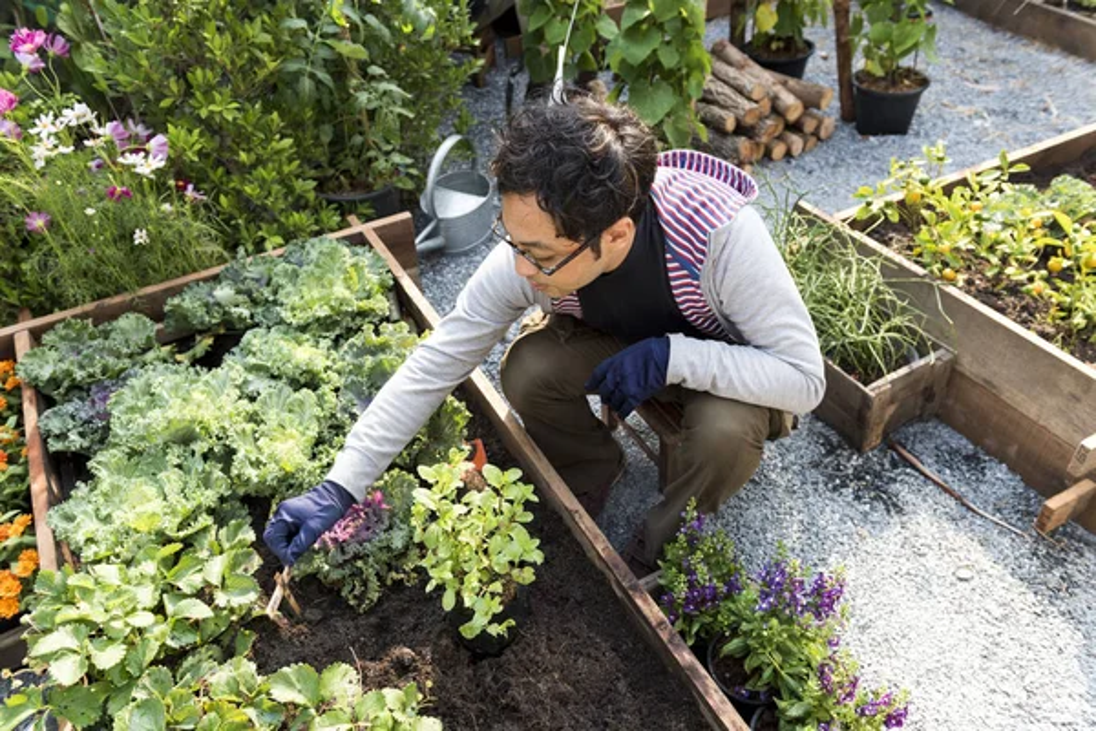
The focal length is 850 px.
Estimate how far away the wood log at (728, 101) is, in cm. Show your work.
Endpoints: (703, 87), (759, 121)
Real span ≈ 31.2 cm
Apparent span = √((759 - 703)² + (121 - 87)²) = 66 px
Distance from the camera = focal length · real span / apparent span = 850 · 31.2 / 66 = 401.8 cm
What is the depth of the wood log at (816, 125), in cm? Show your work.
Endpoints: (800, 118), (834, 131)
Real span ≈ 18.2 cm
Apparent span = √((834 - 800)² + (131 - 118)²) = 36 px
Distance from the camera = focal length · real span / apparent span = 850 · 18.2 / 36 = 429.7 cm
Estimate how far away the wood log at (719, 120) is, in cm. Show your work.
Endpoints: (696, 108), (737, 124)
Real span ≈ 20.8 cm
Apparent span = √((737 - 696)² + (124 - 108)²) = 44 px
Distance from the camera = focal length · real span / apparent span = 850 · 20.8 / 44 = 401.8 cm
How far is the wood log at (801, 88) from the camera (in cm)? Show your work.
Endpoints: (769, 72), (833, 90)
Real span ≈ 32.8 cm
Apparent span = √((833 - 769)² + (90 - 72)²) = 66 px
Distance from the camera = focal length · real span / apparent span = 850 · 32.8 / 66 = 422.4 cm
